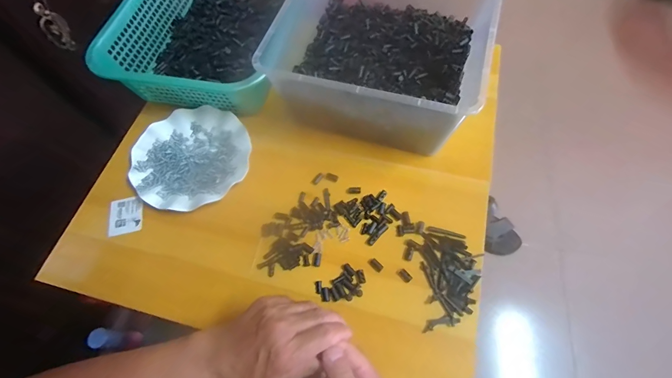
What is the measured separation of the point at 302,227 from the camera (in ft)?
1.60

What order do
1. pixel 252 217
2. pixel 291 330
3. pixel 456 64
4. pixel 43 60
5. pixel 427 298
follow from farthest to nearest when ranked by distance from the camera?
1. pixel 43 60
2. pixel 456 64
3. pixel 252 217
4. pixel 427 298
5. pixel 291 330

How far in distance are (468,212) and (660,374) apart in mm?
1115

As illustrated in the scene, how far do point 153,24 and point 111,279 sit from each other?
46.1cm

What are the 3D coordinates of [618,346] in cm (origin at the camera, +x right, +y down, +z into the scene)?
(86.1, 47.9, 104.0)

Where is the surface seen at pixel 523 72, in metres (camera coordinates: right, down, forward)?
(0.666, -0.414, 1.212)

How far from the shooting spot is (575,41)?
123.8cm

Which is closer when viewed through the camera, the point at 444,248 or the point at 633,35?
the point at 444,248

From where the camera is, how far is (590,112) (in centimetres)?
115.6

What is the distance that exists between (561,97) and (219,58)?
3.765ft

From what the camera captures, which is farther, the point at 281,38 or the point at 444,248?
the point at 281,38

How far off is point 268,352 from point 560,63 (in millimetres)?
1380

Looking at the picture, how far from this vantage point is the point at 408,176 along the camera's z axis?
525mm

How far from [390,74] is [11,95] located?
2.214 ft

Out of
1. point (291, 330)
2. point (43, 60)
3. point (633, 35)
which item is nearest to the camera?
point (291, 330)

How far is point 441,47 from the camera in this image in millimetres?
558

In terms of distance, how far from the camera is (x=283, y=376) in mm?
325

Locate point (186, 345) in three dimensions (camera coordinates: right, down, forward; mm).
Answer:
(-147, 154, 337)

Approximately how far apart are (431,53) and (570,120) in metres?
0.90

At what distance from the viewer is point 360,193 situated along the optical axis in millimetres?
508

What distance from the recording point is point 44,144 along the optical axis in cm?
69.1

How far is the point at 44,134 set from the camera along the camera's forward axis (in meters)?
0.69

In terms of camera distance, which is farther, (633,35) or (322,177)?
(633,35)
